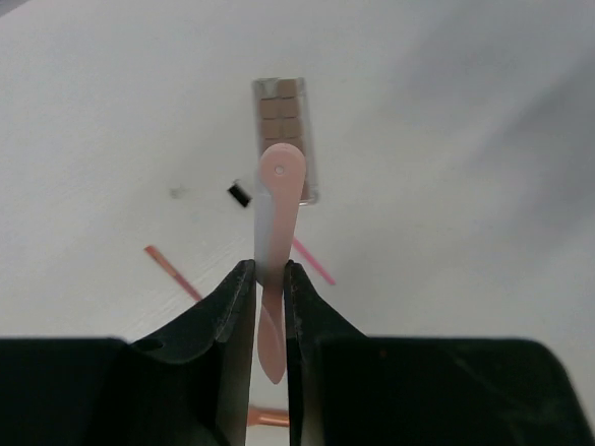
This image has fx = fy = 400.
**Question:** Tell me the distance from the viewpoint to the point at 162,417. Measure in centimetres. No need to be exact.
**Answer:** Somewhere near 5 centimetres.

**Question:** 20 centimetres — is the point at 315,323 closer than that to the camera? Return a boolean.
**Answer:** true

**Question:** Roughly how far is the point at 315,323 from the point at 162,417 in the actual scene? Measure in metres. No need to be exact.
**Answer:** They're about 0.04 metres apart.

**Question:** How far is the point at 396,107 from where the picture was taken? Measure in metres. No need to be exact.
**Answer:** The camera is 0.40 metres from the point at 396,107.

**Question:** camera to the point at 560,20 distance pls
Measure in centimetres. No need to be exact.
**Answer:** That's 43 centimetres.

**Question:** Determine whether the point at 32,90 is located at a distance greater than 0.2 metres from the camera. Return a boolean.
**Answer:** true

